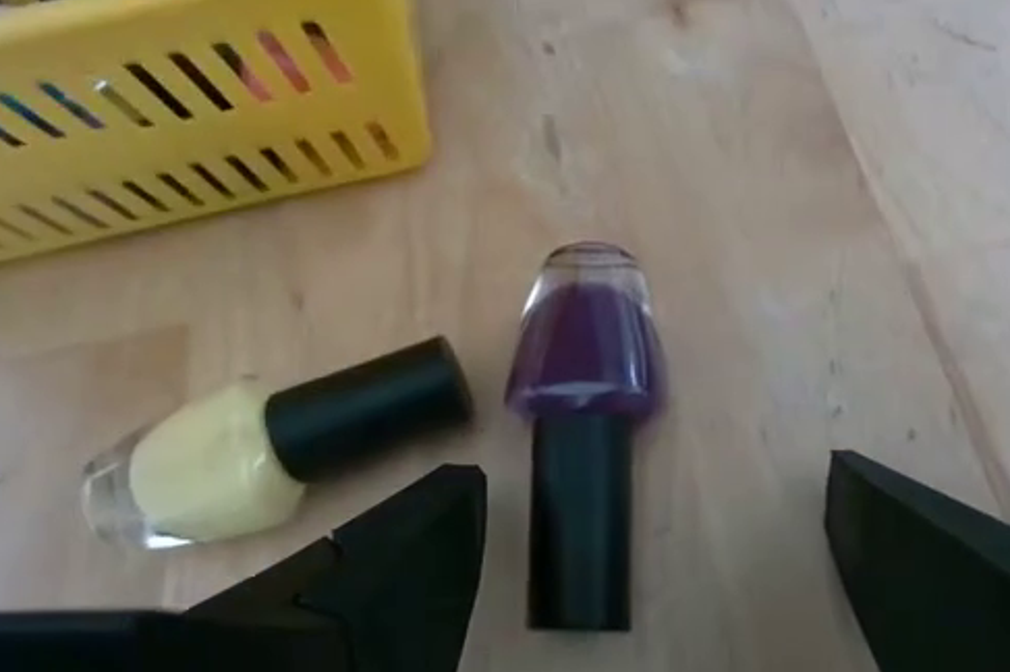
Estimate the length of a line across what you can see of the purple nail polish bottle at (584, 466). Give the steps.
Real size ≈ 6.3 cm
Edge pixels: (584, 243), (584, 629)
Apparent size = 629 - 243 = 386 px
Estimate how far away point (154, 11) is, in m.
0.089
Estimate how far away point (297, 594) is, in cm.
6.2
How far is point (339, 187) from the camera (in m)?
0.140
